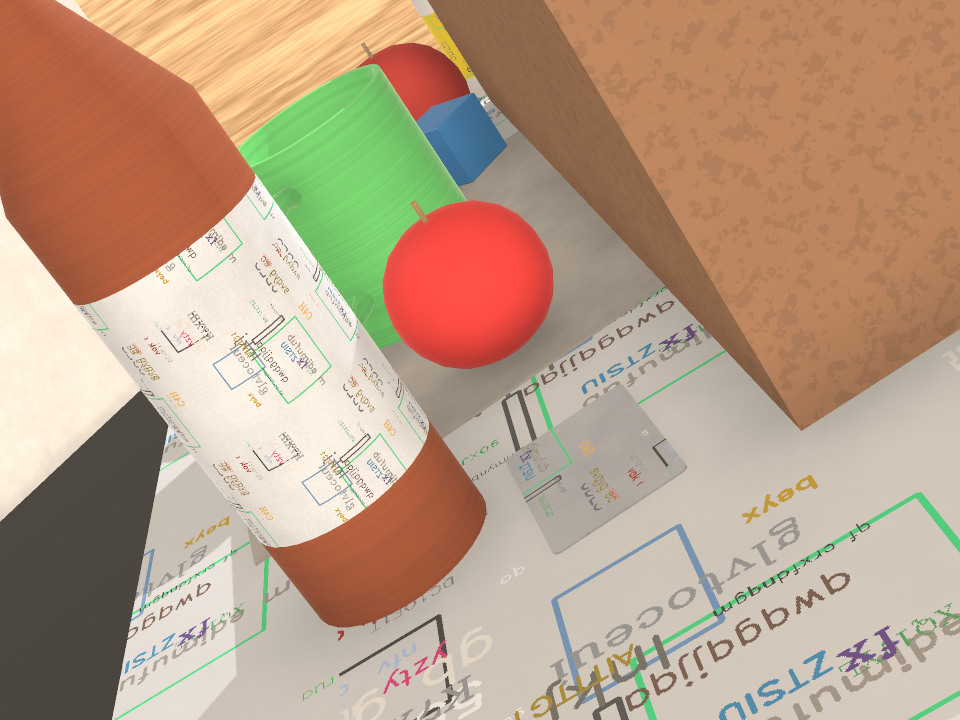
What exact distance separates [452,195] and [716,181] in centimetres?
31.9

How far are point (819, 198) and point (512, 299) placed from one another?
0.643 ft

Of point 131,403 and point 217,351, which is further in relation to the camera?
point 131,403

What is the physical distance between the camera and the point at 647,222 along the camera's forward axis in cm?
57.7

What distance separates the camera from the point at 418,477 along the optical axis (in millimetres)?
568

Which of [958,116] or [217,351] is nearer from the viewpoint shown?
[958,116]

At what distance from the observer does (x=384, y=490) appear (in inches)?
22.02

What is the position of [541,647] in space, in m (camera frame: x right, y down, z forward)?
(0.019, 0.089, 0.502)

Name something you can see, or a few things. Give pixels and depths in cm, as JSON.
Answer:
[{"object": "cube", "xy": [462, 137], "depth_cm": 94.1}]

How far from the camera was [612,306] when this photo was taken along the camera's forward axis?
684 mm

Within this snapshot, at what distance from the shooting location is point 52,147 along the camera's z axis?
0.506 metres

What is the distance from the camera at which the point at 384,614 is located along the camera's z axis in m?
0.574

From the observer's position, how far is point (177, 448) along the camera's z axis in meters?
0.852

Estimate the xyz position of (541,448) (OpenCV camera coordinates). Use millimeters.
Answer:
(23, 34, 612)

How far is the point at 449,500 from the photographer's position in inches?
22.73

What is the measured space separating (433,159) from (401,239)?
112 mm

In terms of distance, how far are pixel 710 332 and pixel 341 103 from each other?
0.297 meters

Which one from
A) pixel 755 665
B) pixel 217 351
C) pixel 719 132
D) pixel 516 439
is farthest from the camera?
pixel 516 439
